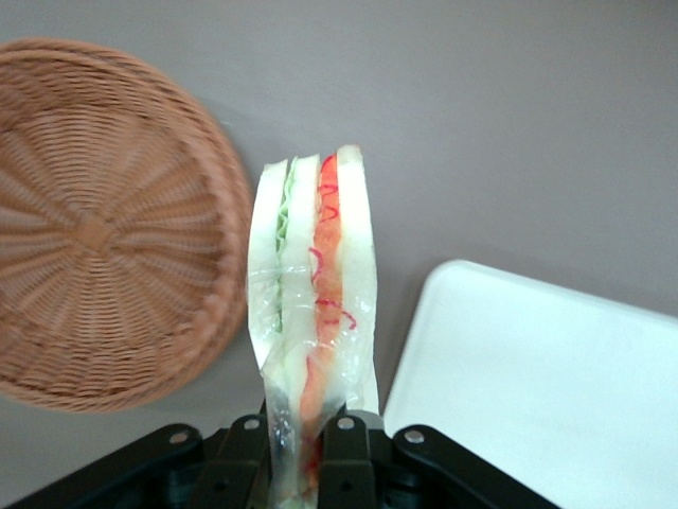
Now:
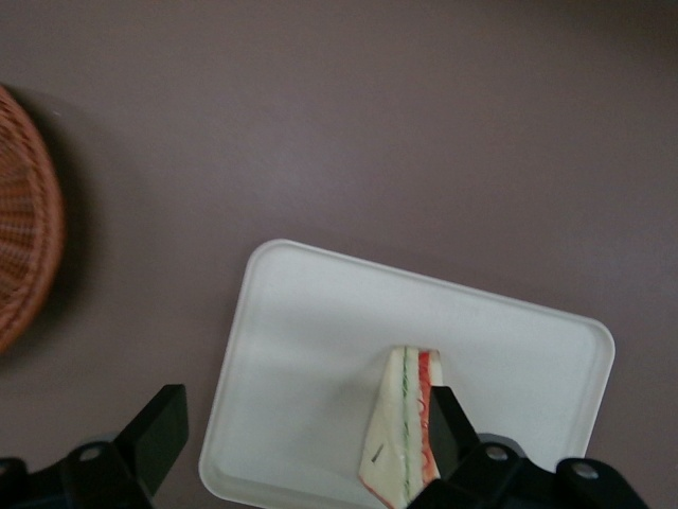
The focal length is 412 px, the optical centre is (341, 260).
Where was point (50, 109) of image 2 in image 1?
[221, 119]
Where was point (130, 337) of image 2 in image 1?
hidden
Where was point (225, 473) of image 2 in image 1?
hidden
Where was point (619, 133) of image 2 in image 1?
out of view
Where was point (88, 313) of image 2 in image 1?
hidden
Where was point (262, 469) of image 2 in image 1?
hidden
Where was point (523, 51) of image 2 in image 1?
out of view
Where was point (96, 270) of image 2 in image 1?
hidden
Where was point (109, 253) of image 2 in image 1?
hidden
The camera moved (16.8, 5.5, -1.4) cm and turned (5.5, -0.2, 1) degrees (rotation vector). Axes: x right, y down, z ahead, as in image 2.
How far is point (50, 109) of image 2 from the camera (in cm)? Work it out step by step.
In image 1: (221, 119)
Lens distortion: small
Without the rotation = (221, 119) rotated by (-5.5, 0.2, -1) degrees = (224, 164)
Disparity in x = 224 - 50 = 174 px
Pixels from centre = 224 - 341 = -117 px
Depth = (focal length * move right - pixels from centre * move ahead) / disparity = (412 * 16.8 - (-117) * (-1.4)) / 174 = (6921.6 - 163.8) / 174 = 6757.8 / 174 = 38.8 cm
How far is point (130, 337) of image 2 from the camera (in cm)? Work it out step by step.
In image 1: hidden, so can't triangulate
Depth ≈ 40.1 cm
